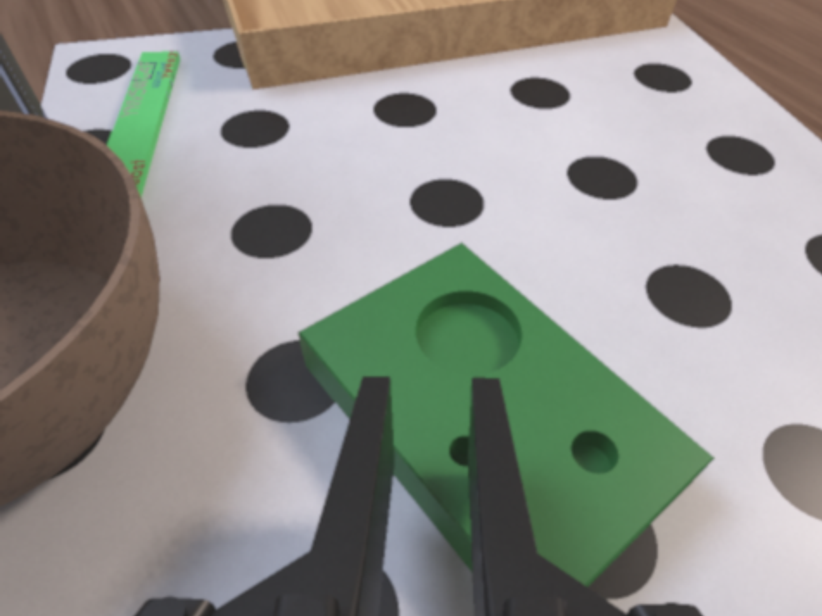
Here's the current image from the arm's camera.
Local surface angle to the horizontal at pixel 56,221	64°
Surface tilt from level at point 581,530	0°
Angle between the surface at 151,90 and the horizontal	0°
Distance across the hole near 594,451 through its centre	0.010 m
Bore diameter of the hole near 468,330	0.026 m
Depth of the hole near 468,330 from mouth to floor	0.005 m
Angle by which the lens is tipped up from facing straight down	40°
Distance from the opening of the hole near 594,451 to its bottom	0.006 m
